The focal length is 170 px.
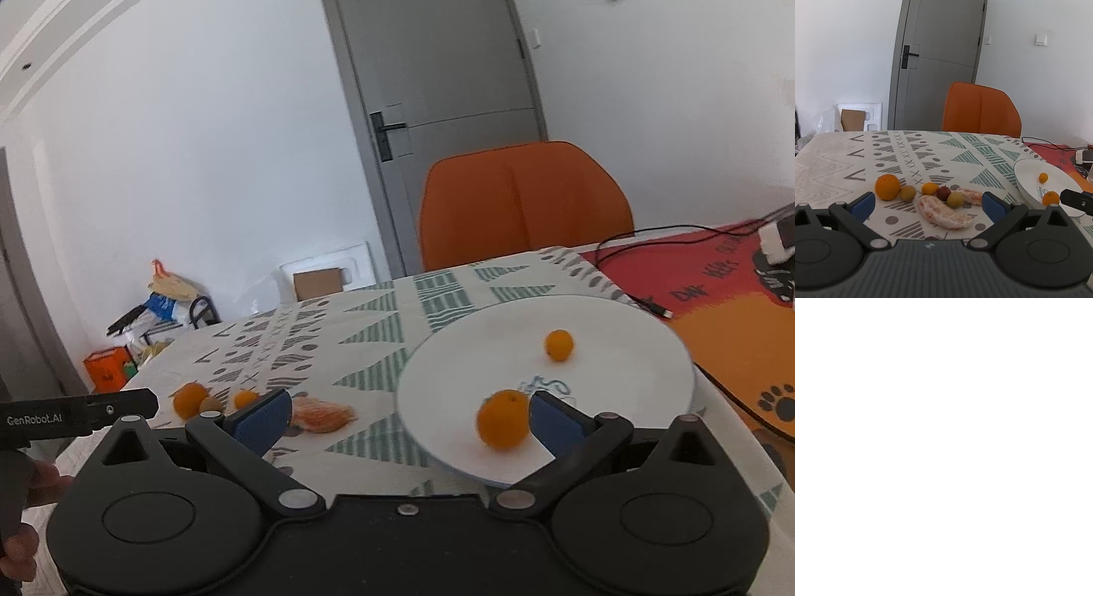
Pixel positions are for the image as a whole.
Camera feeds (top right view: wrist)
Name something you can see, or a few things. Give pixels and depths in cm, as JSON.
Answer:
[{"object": "red fruit", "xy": [943, 192], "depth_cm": 27.2}, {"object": "patterned tablecloth", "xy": [954, 158], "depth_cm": 40.4}, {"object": "orange chair", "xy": [981, 108], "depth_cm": 86.9}]

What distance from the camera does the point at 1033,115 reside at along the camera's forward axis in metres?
1.076

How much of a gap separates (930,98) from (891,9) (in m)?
1.015

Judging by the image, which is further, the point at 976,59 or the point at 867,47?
the point at 976,59

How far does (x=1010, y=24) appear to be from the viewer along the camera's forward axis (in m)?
1.128

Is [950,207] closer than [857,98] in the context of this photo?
Yes

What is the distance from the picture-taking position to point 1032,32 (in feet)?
3.063

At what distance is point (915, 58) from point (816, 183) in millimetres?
1528

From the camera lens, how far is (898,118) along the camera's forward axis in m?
1.657

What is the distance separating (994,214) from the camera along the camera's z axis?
0.374ft

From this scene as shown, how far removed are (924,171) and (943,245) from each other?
274mm

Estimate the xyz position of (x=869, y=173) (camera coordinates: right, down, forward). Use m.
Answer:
(-0.138, 0.046, 0.294)

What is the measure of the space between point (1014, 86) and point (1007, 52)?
0.336 meters

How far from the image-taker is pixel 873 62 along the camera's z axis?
4.367 ft

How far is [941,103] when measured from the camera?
1.742m

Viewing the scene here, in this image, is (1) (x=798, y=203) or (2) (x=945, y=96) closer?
(1) (x=798, y=203)

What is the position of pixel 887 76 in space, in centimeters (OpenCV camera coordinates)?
(-52.3, -68.4, 144.5)

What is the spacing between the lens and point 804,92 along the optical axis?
3.850 ft
